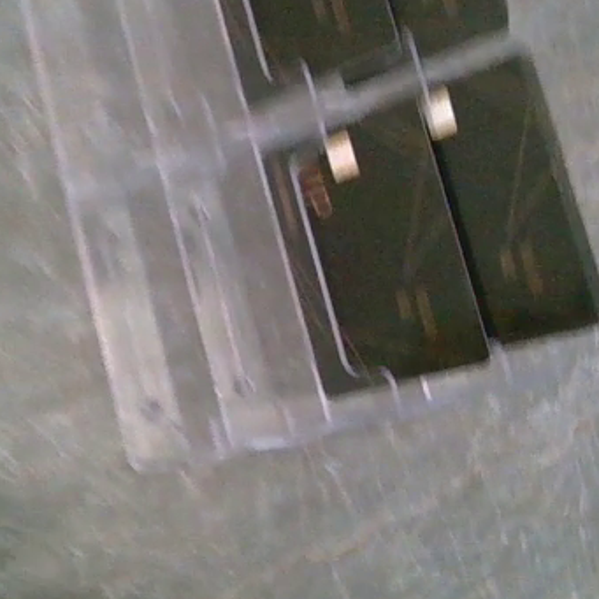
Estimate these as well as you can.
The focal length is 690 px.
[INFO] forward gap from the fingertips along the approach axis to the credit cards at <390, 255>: 0.128 meters
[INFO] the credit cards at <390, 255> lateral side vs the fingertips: right
